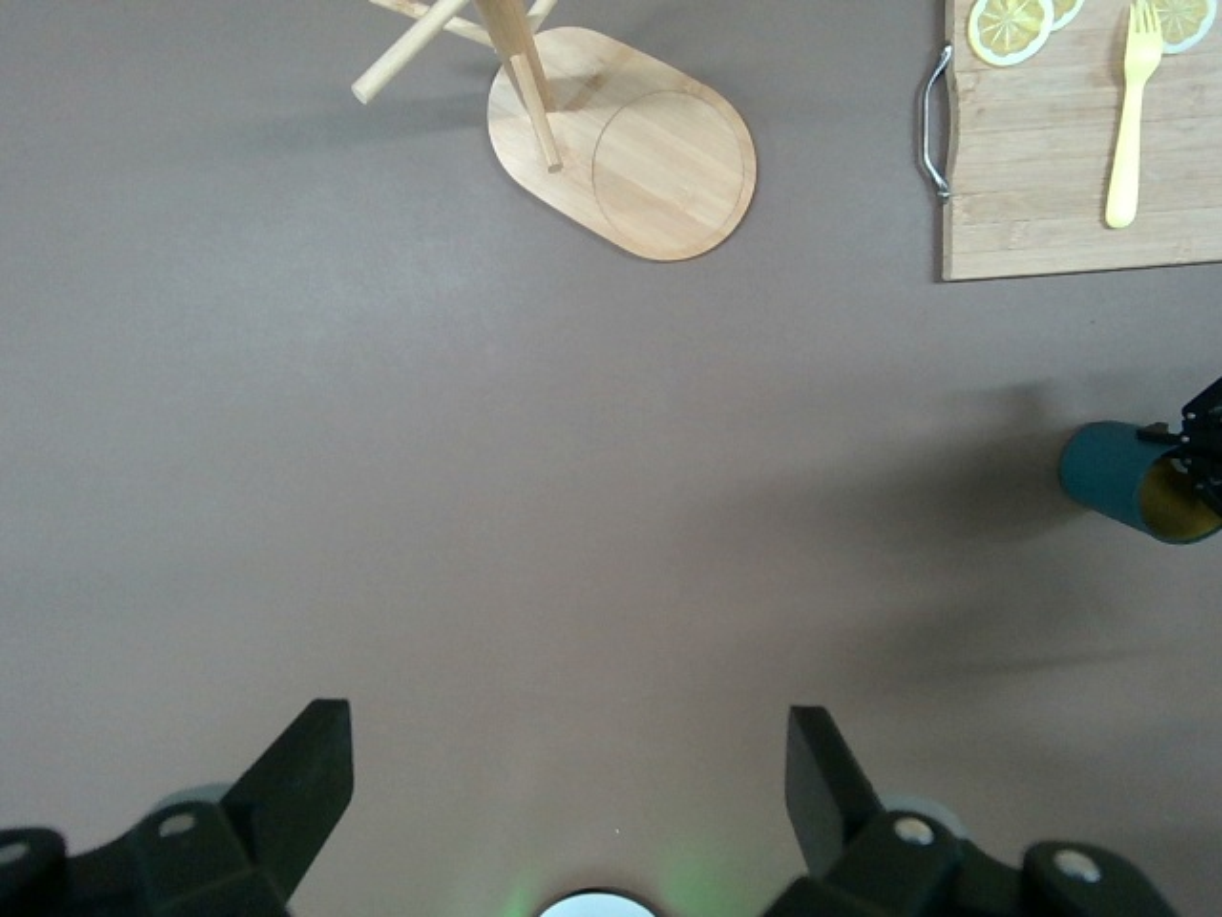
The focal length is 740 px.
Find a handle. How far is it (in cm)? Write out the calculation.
Pixel: (1127, 167)
Edges: (1119, 228), (1131, 85)
Apparent size = √((1131 - 1119)² + (228 - 85)²) = 144 px
Actual size ≈ 10.3 cm
Distance = focal length × actual size / apparent size = 740 × 10.3 / 144 = 52.9 cm
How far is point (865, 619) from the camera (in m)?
0.66
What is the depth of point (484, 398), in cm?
62.1
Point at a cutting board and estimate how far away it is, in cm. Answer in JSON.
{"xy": [1033, 125], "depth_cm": 56.6}
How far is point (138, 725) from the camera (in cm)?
67.5
